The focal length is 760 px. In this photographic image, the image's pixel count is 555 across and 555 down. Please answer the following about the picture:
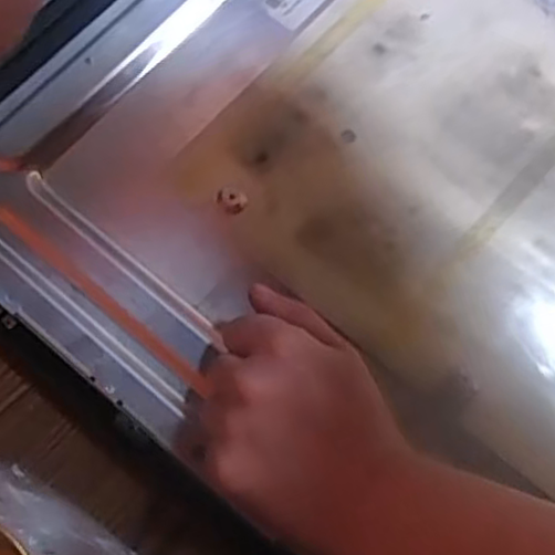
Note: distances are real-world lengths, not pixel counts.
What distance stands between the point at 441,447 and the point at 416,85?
0.187 meters

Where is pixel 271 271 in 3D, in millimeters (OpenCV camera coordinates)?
(-3, -3, 370)

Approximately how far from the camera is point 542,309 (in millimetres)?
377

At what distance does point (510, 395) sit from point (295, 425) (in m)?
0.118

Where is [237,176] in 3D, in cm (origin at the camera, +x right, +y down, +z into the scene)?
(-2.1, -4.9, 38.5)

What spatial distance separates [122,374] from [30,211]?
0.094 m

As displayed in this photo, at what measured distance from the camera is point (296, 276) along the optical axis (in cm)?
37.1

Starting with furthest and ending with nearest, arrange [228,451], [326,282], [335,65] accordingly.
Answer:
1. [335,65]
2. [326,282]
3. [228,451]

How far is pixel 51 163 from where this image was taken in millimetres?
370

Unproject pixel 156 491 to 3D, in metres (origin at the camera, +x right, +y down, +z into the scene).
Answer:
(-0.055, 0.098, 0.338)

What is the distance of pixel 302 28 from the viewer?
1.392 ft

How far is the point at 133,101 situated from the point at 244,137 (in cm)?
6.0

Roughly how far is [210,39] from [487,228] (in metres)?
0.172

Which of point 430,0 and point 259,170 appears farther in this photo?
point 430,0

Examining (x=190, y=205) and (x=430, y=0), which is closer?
(x=190, y=205)

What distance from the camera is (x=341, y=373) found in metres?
0.303

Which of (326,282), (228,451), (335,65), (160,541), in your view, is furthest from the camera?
(335,65)

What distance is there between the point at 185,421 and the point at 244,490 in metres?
0.054

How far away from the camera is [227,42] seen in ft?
1.368

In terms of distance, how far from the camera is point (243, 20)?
1.389ft

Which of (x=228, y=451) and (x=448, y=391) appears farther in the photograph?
(x=448, y=391)

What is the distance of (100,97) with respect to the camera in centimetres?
39.3

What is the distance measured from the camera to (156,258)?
366 mm
